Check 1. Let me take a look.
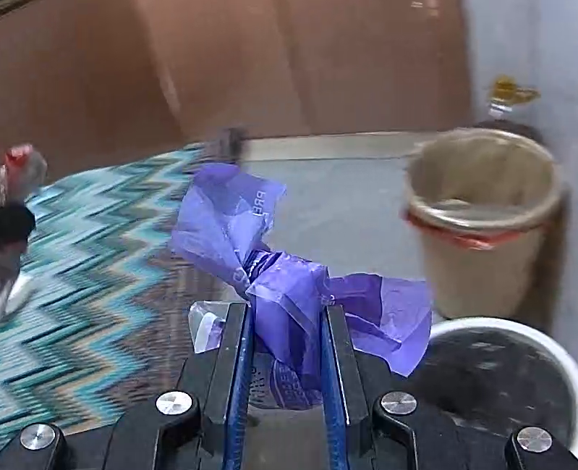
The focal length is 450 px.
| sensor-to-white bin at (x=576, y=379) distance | 37.6 cm. |
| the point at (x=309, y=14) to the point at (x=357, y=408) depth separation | 94.6 cm. |
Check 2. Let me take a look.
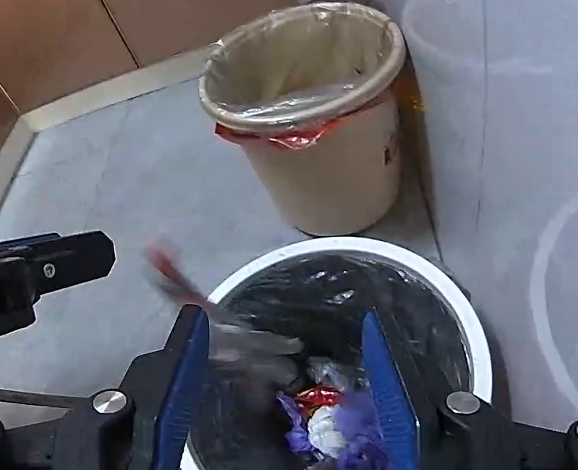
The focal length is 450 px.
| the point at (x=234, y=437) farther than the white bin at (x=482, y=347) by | 8.8 cm. |
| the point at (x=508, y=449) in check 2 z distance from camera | 6.4 cm. |
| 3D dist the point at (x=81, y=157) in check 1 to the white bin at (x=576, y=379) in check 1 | 109.7 cm. |
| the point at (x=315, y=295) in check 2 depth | 40.3 cm. |
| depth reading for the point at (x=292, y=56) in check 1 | 112.0 cm. |
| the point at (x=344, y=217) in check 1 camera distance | 109.7 cm. |
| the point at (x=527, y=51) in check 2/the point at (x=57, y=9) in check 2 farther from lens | The point at (x=57, y=9) in check 2. |
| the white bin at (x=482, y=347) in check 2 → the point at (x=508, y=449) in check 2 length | 24.2 cm. |
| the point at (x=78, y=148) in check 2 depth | 107.0 cm. |
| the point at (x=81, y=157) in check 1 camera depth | 102.2 cm. |
